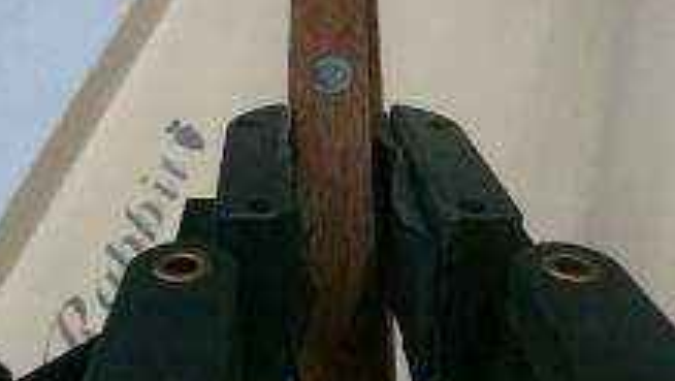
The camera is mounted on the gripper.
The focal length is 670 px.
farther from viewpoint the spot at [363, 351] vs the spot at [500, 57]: spot at [500, 57]
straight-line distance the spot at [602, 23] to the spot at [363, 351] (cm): 16
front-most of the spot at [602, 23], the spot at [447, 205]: spot at [447, 205]
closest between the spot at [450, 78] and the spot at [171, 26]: spot at [450, 78]
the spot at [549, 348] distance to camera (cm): 7
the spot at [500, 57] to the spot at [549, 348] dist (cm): 16
